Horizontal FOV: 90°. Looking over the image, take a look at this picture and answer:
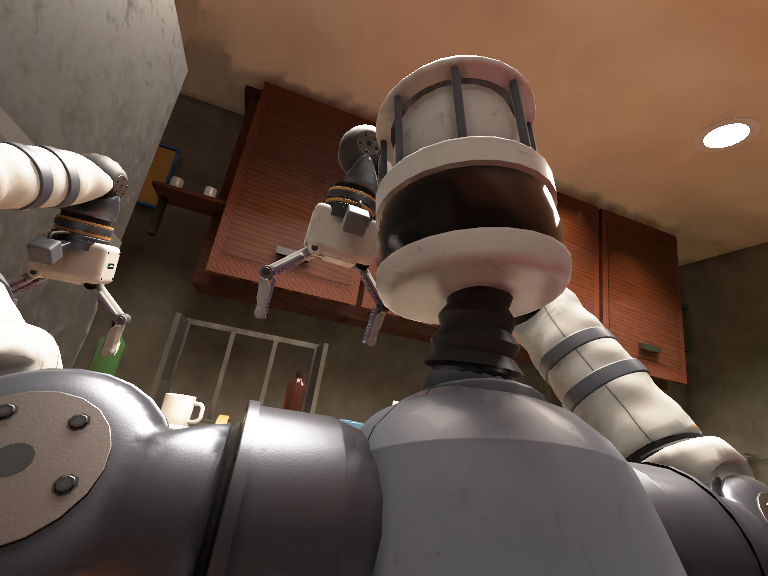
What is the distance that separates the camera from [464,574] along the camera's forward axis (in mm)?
141

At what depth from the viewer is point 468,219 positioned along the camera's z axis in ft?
0.80

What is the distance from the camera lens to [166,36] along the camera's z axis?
1.01m

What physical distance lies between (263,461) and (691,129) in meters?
2.61

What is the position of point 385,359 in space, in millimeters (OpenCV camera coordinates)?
(9, 441, 2362)

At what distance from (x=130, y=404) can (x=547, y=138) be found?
8.100 ft

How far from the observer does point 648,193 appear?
8.311 feet

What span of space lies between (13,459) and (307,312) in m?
2.01

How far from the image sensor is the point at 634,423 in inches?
12.94

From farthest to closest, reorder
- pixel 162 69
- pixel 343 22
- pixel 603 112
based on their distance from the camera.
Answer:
1. pixel 603 112
2. pixel 343 22
3. pixel 162 69

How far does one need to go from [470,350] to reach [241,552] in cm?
16.8

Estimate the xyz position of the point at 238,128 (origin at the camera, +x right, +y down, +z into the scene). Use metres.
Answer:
(-0.912, -1.000, 2.399)

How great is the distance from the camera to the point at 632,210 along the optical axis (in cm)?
274.3

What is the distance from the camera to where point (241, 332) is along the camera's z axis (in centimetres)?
146.2

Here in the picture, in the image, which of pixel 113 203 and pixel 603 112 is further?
pixel 603 112

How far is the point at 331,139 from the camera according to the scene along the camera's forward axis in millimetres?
2079

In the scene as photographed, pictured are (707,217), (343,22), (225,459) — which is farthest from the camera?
(707,217)

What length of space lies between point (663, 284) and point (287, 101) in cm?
272.4

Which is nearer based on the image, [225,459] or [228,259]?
[225,459]

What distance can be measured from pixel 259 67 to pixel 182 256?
110.3 centimetres

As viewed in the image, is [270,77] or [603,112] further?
[270,77]

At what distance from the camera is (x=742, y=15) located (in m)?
1.45

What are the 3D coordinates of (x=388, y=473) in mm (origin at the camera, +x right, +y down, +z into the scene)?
(2, 85, 175)
